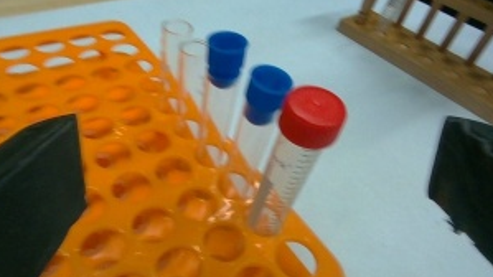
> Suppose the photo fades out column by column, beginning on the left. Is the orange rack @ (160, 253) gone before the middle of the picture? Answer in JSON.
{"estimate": "yes"}
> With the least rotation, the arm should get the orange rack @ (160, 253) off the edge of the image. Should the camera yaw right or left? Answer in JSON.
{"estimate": "right"}
